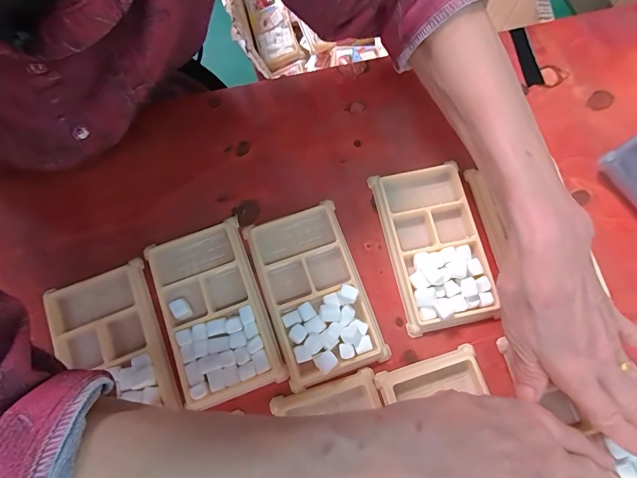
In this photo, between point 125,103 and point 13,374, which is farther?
point 125,103

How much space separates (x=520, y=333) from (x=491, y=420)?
0.059 m

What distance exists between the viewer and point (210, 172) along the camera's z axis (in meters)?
0.328

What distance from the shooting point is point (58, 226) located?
310mm

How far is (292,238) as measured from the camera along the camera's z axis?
1.024 feet

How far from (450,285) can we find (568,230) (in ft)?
0.313

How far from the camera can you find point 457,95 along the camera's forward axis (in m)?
0.250

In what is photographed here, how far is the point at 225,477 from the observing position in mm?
159

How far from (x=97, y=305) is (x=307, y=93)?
262 mm

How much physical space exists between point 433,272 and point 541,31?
0.280 metres

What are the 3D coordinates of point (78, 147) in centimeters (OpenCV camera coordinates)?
(-18.7, -7.1, 28.5)

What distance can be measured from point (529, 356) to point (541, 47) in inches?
12.13

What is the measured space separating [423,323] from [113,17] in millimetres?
285

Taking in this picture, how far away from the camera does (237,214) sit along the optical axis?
0.319 meters

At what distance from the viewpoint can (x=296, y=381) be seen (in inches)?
10.83

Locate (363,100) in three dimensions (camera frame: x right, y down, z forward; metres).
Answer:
(0.043, -0.131, 0.348)

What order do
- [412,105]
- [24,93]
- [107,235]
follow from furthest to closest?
[412,105] → [107,235] → [24,93]

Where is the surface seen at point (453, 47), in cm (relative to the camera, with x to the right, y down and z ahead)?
(9.0, -12.8, 24.5)

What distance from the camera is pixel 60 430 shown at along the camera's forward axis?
0.144 meters

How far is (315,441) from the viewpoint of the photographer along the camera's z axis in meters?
0.176

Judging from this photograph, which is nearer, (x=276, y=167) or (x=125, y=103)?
(x=125, y=103)

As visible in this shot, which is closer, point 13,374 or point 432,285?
point 13,374

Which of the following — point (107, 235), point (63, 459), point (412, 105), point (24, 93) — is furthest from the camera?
point (412, 105)
